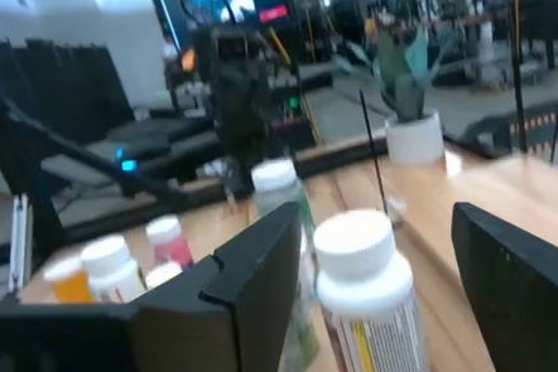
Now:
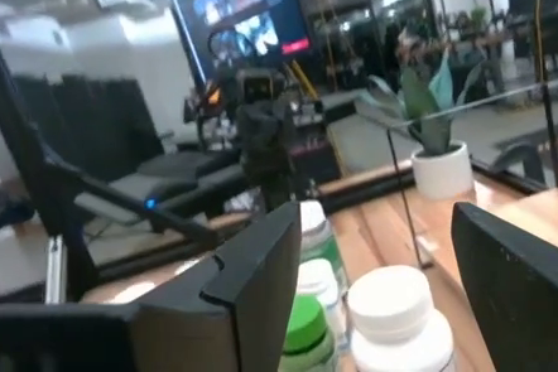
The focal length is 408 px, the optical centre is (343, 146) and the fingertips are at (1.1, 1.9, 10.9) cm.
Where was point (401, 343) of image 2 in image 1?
[362, 280]
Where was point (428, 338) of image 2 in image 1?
[389, 277]
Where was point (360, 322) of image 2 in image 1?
[324, 260]
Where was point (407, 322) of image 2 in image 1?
[368, 259]
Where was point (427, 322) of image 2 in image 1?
[388, 262]
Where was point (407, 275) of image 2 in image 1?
[369, 218]
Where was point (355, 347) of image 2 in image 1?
[319, 285]
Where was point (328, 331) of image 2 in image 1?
[298, 282]
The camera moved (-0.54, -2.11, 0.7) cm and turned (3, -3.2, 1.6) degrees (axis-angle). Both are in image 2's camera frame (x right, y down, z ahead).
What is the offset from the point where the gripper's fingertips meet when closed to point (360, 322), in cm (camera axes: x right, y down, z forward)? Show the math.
Same point in image 1: (324, 260)
Lens distortion: small
Corrected for the turn = (324, 260) rotated by (-3, 3.2, -1.6) degrees = (350, 283)
Shift in y = 283 - 322 = -39 px
Pixels from centre = 283 - 146 = 137 px
Depth = (focal length × move down - pixels from centre × move ahead) / shift = (408 × (-2.11) - 137 × 0.7) / (-39) = (-860.88 - 95.9) / (-39) = -956.78 / (-39) = 24.5 cm
Right of the camera = (x - centre x) × depth / focal length = (360 - 343) × 24.5 / 408 = 1.0 cm
Down from the camera = (y - centre y) × depth / focal length = (322 - 146) × 24.5 / 408 = 10.6 cm
Offset = (right, down, depth) - fingertips = (1.0, 10.6, 24.5) - (1.1, 1.9, 10.9) = (-0.1, 8.7, 13.6) cm
Is that point where the fingertips would close? no
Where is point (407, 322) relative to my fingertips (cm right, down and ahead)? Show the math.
Same point in image 1: (368, 259)
Lens distortion: small
Corrected for the turn = (368, 259) rotated by (-3, 3.2, -1.6) degrees = (395, 282)
Shift in y = 282 - 322 = -40 px
Pixels from centre = 282 - 146 = 136 px
Depth = (focal length × move down - pixels from centre × move ahead) / shift = (408 × (-2.11) - 136 × 0.7) / (-40) = (-860.88 - 95.2) / (-40) = -956.08 / (-40) = 23.9 cm
Right of the camera = (x - centre x) × depth / focal length = (407 - 343) × 23.9 / 408 = 3.7 cm
Down from the camera = (y - centre y) × depth / focal length = (322 - 146) × 23.9 / 408 = 10.3 cm
Offset = (right, down, depth) - fingertips = (3.7, 10.3, 23.9) - (1.1, 1.9, 10.9) = (2.6, 8.4, 13.0) cm
Is that point where the fingertips would close? no
